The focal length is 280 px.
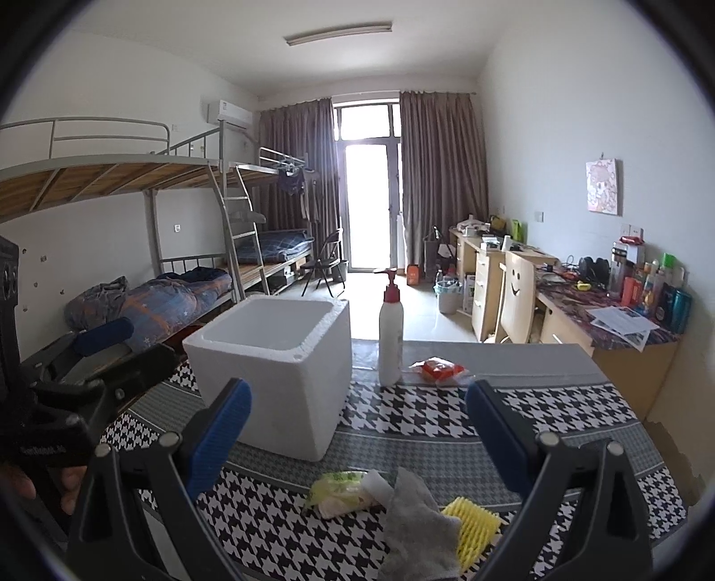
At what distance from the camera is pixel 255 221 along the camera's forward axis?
2.013 m

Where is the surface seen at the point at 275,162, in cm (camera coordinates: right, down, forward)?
(-88.3, -152.5, 257.3)

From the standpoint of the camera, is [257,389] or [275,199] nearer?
[257,389]

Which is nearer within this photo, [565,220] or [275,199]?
[565,220]

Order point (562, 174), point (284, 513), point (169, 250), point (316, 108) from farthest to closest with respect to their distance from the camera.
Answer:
point (316, 108) > point (169, 250) > point (562, 174) > point (284, 513)

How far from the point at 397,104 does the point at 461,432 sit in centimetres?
420.4

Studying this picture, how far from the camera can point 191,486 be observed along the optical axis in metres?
0.055

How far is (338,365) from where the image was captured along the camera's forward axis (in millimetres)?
362

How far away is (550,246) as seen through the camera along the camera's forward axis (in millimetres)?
1659

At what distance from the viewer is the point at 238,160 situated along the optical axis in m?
3.283

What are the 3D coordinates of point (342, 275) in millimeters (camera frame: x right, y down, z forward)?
(-208, -369, 3554)

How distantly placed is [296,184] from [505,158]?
236.5 cm

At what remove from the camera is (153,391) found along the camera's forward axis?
41.3 cm

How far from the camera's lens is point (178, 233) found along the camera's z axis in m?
2.407

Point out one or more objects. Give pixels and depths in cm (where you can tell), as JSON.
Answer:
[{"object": "white foam box", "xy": [279, 371], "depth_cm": 25.2}, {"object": "red packet", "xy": [440, 369], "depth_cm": 45.1}, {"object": "yellow-green packet", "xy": [342, 490], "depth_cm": 24.2}, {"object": "yellow foam net", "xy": [474, 521]}, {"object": "houndstooth tablecloth", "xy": [416, 416], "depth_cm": 37.9}, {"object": "grey cloth", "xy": [416, 523], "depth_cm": 18.8}]

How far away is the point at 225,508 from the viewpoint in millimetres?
222

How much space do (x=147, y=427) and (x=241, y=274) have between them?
2145 mm

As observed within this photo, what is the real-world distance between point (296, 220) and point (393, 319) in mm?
3780
